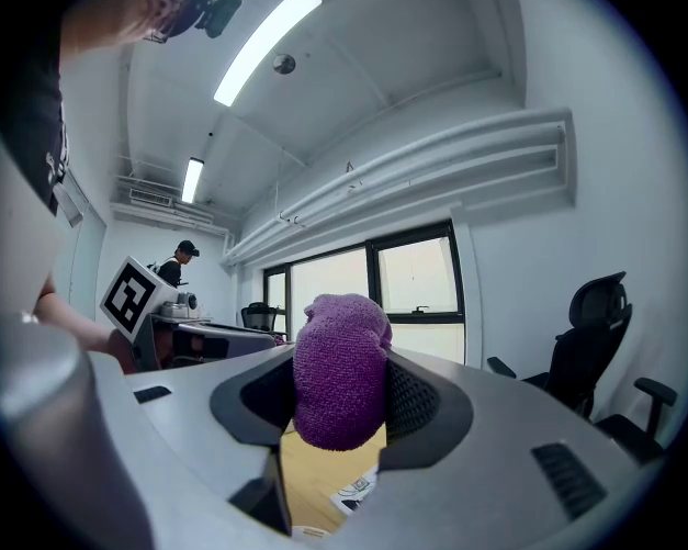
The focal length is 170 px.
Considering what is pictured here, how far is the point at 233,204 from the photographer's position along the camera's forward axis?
10.552 ft

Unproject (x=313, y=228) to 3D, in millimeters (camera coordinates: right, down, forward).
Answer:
(-409, -613, 2132)

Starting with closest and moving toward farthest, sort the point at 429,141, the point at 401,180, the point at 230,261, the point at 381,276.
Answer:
1. the point at 429,141
2. the point at 401,180
3. the point at 381,276
4. the point at 230,261

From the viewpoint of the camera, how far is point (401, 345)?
1659 mm

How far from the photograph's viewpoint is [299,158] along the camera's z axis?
2108 mm

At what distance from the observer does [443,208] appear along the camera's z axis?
1.21 metres

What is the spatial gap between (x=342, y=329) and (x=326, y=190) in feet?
4.65

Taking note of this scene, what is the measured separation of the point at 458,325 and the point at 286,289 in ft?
8.47

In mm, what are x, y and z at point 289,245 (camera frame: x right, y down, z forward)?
(-848, -455, 2462)

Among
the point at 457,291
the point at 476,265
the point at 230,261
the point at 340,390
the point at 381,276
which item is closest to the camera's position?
the point at 340,390

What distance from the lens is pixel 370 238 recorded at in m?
1.88

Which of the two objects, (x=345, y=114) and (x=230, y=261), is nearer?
(x=345, y=114)

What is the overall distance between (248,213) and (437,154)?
12.794ft

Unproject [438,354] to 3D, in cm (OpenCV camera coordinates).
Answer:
(91.9, 77.9, 142.1)

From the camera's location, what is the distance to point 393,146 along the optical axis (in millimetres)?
1355

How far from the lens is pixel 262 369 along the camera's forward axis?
62 mm

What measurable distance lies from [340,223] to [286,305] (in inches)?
69.86

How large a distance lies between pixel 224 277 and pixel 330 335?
4392 mm

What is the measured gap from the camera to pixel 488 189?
98.6 centimetres

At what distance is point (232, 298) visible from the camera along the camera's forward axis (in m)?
3.44

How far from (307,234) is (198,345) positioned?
2207 millimetres

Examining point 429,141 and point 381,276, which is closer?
point 429,141

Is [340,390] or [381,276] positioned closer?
[340,390]
